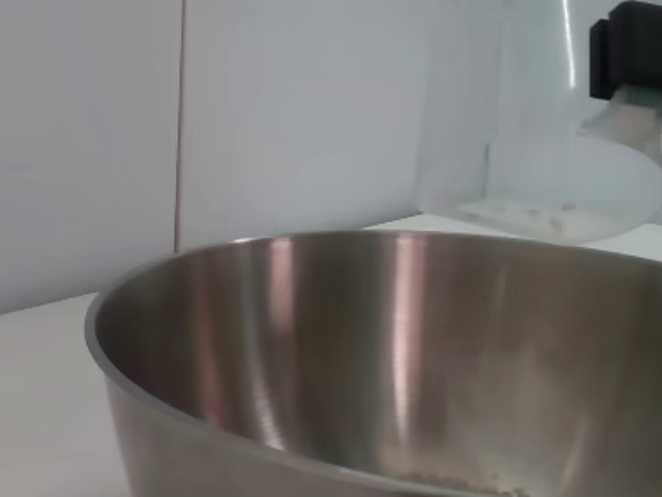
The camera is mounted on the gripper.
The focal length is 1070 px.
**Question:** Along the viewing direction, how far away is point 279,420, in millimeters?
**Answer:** 376 mm

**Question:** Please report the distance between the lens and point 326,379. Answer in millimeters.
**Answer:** 389 mm

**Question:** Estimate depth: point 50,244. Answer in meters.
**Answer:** 0.59 m

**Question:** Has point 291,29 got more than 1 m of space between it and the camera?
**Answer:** no

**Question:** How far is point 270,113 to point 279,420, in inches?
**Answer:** 15 in

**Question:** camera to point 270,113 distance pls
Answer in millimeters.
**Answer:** 725 mm

